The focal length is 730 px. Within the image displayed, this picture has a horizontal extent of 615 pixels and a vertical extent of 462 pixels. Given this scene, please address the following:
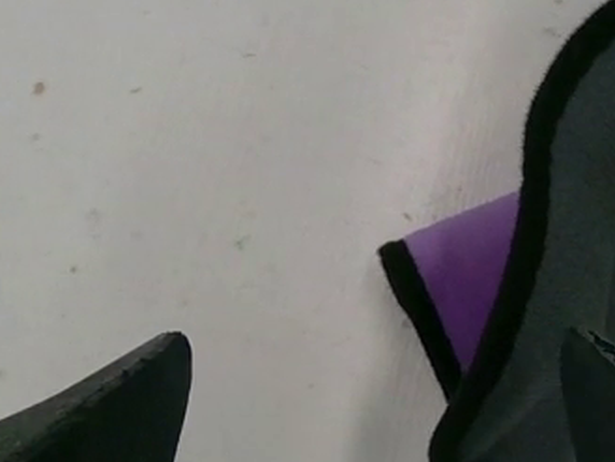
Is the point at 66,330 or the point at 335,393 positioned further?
the point at 66,330

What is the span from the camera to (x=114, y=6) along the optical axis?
355 millimetres

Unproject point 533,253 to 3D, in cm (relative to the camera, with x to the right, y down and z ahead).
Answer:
(5.7, 0.6, 17.7)

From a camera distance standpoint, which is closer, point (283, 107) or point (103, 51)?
point (283, 107)

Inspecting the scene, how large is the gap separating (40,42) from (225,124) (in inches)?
4.07

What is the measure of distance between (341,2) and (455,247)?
13.2cm

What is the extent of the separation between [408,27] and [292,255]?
112mm

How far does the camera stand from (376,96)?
0.312m

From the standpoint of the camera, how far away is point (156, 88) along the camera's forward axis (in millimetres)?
339

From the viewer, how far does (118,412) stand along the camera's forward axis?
116mm

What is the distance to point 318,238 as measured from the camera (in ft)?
0.995

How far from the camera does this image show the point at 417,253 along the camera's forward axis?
26.6cm

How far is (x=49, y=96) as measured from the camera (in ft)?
1.152

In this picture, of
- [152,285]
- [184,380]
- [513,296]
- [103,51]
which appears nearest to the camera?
[184,380]

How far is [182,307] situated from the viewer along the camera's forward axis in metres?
0.310

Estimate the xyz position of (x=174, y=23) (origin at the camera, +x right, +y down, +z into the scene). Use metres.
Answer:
(-0.060, -0.095, 0.345)

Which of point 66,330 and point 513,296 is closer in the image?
point 513,296

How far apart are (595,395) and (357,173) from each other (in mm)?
196

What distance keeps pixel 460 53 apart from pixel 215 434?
0.612 ft

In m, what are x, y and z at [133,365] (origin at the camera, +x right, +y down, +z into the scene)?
(-0.029, 0.022, 0.128)

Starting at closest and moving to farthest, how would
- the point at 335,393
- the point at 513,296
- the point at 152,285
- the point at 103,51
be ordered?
the point at 513,296, the point at 335,393, the point at 152,285, the point at 103,51

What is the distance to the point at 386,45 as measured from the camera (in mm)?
317
